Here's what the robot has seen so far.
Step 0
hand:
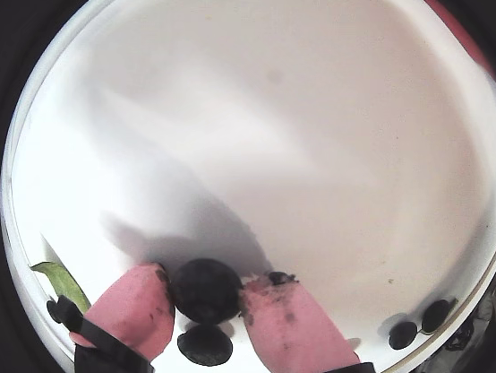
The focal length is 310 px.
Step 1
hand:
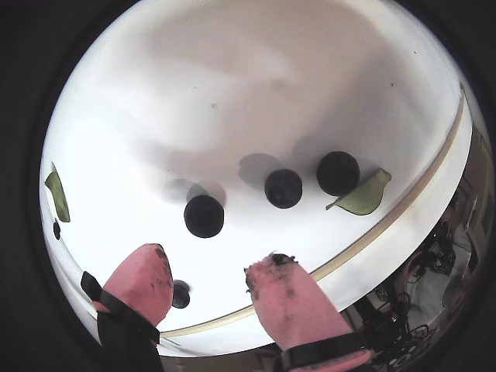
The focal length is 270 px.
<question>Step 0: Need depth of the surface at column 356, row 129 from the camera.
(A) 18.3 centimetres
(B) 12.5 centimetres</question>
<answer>(B) 12.5 centimetres</answer>
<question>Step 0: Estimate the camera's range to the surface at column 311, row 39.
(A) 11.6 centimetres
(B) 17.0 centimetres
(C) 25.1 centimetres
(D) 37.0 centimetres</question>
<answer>(A) 11.6 centimetres</answer>
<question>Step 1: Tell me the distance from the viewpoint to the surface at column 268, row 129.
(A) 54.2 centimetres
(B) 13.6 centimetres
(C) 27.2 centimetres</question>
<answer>(B) 13.6 centimetres</answer>
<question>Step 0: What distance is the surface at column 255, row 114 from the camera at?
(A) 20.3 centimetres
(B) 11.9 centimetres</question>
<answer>(B) 11.9 centimetres</answer>
